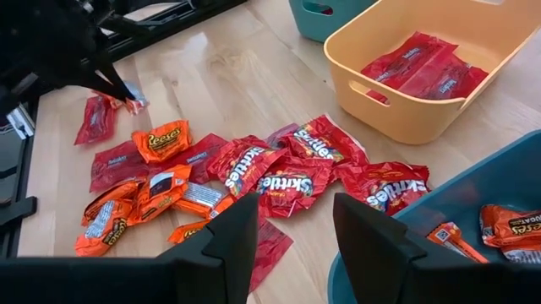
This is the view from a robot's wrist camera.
If the robot's rightward approach in the camera view was meant to end in line with the orange candy wrapper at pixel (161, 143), which error did it make, overshot or stopped short?
overshot
Judged from the camera's view, is the sentence 'the orange candy wrapper is not on the gripper's right' true or false?
true
